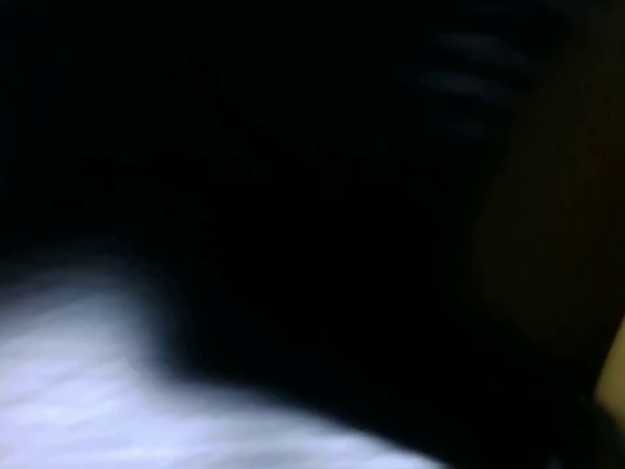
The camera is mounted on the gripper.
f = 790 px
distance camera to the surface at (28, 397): 96 mm
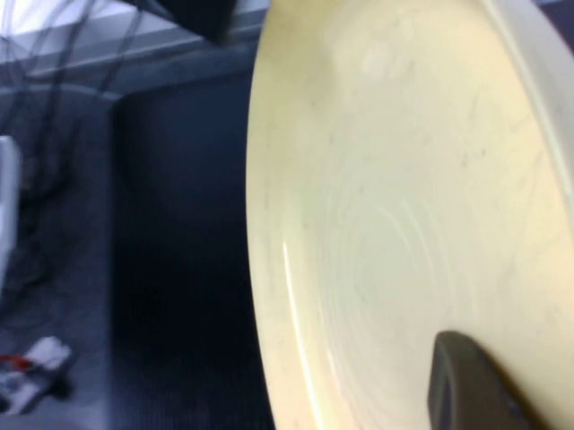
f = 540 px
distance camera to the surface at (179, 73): 667 mm
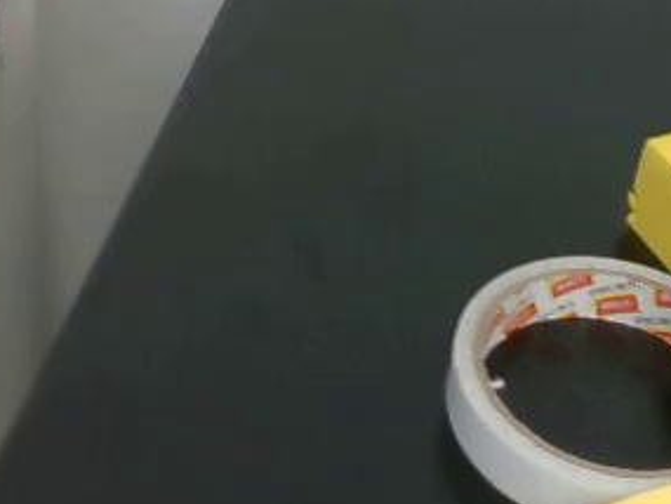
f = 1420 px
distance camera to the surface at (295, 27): 596 mm
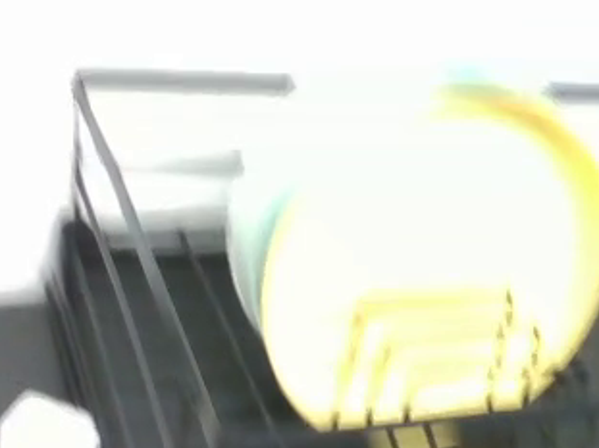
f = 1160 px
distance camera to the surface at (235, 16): 686 mm
